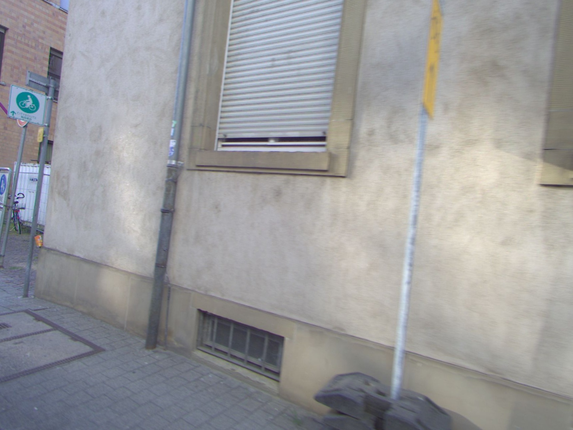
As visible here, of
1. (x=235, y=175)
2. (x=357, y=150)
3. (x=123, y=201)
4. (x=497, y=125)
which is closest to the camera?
(x=497, y=125)

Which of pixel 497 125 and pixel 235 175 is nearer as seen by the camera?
pixel 497 125

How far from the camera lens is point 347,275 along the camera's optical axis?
8.75 ft

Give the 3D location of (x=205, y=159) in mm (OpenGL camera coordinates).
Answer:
(-784, 511, -3393)

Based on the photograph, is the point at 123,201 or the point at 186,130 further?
the point at 123,201

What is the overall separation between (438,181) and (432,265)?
55 cm

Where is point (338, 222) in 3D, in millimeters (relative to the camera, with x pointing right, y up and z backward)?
(395, -55, -2755)

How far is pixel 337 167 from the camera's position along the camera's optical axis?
2760 mm

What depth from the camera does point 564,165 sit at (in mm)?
2108

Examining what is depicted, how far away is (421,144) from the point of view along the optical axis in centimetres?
219

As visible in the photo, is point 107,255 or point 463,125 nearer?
point 463,125

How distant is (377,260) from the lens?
259 cm

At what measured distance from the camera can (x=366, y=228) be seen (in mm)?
2656

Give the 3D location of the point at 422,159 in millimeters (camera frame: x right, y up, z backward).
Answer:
(937, 370, -2499)

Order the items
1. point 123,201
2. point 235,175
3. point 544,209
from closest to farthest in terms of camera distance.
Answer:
point 544,209 → point 235,175 → point 123,201

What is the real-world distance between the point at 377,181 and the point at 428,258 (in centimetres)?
64

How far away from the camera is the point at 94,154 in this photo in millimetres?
4384

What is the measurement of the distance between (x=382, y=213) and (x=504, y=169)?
78 centimetres

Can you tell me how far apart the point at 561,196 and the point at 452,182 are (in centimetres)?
58

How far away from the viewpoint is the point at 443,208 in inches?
95.4

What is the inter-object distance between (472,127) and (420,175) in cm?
43

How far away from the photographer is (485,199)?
2311 mm

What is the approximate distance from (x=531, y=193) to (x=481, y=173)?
29 cm
